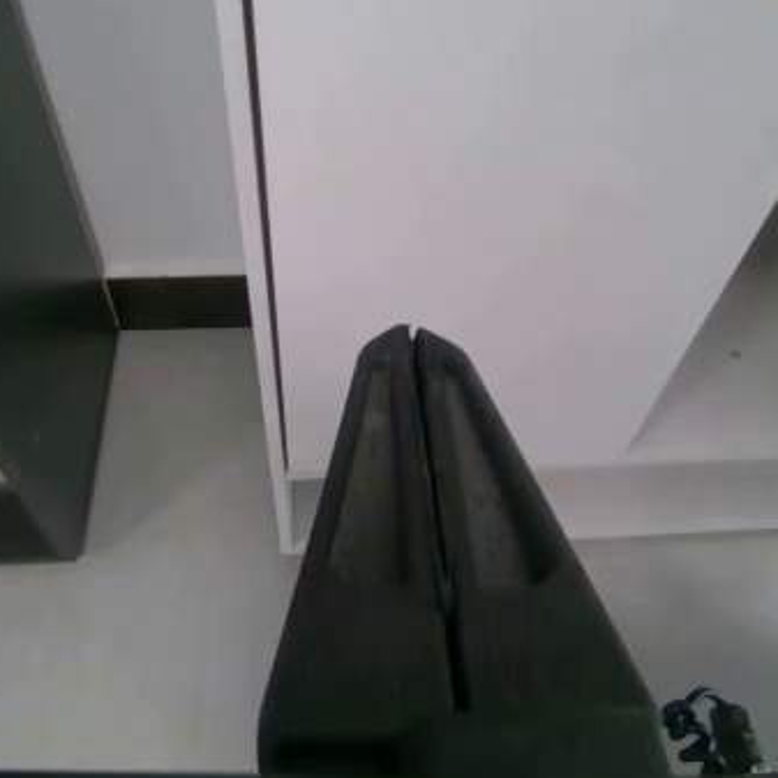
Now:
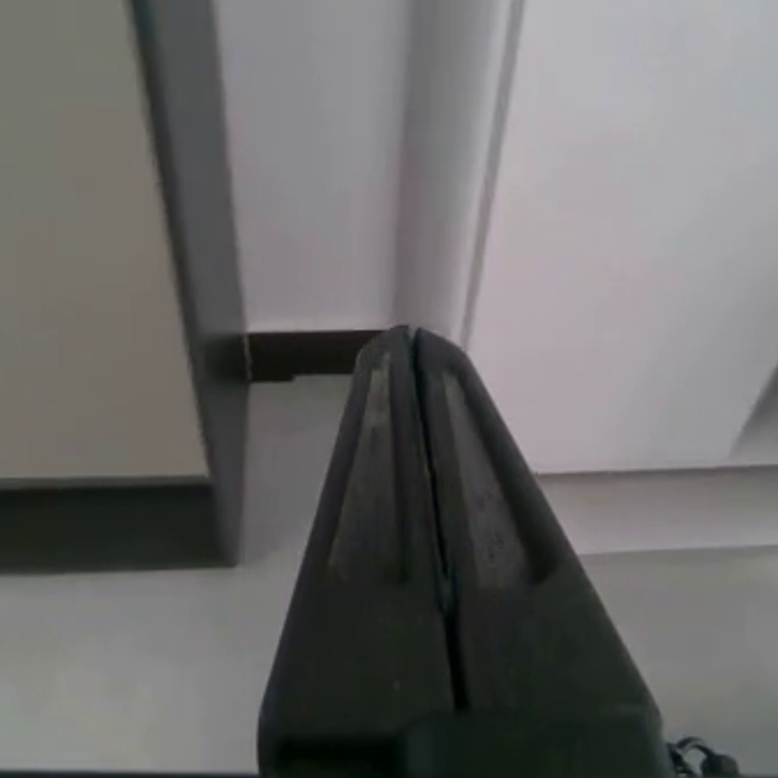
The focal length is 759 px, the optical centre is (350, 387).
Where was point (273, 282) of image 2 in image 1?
[123, 228]
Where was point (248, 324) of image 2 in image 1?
[104, 269]
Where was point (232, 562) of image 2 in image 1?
[69, 554]
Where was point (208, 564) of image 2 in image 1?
[42, 558]
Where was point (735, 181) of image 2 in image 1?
[606, 157]
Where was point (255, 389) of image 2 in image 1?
[123, 339]
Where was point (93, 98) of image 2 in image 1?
out of view
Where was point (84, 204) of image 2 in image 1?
out of view
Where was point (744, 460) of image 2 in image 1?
[652, 454]
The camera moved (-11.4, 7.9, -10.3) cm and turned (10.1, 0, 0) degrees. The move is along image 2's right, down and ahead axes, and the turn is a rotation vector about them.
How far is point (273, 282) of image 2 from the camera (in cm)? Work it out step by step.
In image 1: (123, 228)
Lens distortion: small
With the camera's turn undone = (123, 228) rotated by (-10.1, 0, 0) degrees = (128, 364)
Shift in x = 128 - 273 = -145 px
Pixels from centre = 128 - 350 = -222 px
Depth = (focal length * move right - pixels from centre * move ahead) / shift = (759 * (-11.4) - (-222) * (-10.3)) / (-145) = (-8652.6 - 2286.6) / (-145) = -10939.2 / (-145) = 75.4 cm
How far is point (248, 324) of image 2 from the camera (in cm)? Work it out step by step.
In image 1: (104, 269)
Lens distortion: small
With the camera's turn undone = (104, 269) rotated by (-10.1, 0, 0) degrees = (107, 404)
Shift in x = 107 - 248 = -141 px
Pixels from centre = 107 - 350 = -243 px
Depth = (focal length * move right - pixels from centre * move ahead) / shift = (759 * (-11.4) - (-243) * (-10.3)) / (-141) = (-8652.6 - 2502.9) / (-141) = -11155.5 / (-141) = 79.1 cm
